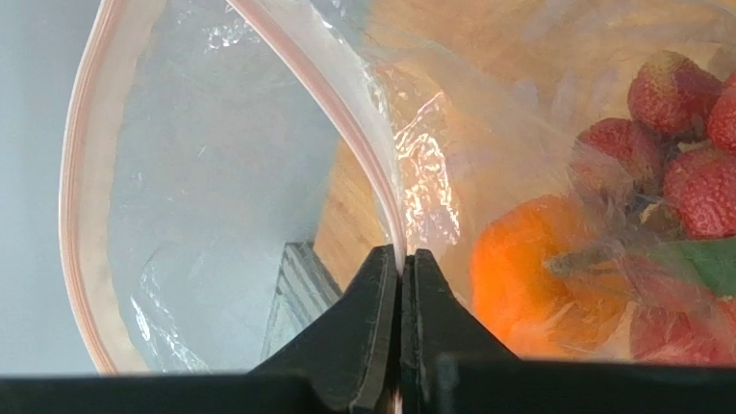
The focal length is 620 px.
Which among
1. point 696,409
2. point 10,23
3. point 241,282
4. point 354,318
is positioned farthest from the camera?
point 241,282

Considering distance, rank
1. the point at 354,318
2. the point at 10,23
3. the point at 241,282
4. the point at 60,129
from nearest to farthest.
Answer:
the point at 354,318 < the point at 10,23 < the point at 60,129 < the point at 241,282

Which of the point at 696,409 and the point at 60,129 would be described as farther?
the point at 60,129

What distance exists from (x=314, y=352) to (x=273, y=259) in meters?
0.760

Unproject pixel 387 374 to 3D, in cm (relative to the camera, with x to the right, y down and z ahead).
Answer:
(0.2, 2.0, 7.7)

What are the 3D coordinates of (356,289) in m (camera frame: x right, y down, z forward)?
(-0.002, 0.015, 0.115)

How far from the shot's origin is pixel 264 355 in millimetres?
925

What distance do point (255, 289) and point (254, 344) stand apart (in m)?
0.107

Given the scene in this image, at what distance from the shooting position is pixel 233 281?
82.6 centimetres

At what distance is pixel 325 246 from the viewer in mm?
751

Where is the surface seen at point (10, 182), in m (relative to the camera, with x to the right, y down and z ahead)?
(-0.349, -0.024, 0.619)

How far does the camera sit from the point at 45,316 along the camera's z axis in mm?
716

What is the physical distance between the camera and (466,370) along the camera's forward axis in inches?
1.37

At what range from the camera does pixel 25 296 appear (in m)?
0.690

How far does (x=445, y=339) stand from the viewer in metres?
0.089

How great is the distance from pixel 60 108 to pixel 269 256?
32.2 centimetres

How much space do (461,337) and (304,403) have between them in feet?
0.183

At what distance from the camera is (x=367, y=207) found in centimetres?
65.8

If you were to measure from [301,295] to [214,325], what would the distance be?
0.144m

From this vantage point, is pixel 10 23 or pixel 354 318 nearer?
pixel 354 318

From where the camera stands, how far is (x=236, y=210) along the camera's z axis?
761mm

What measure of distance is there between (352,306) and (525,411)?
0.074m
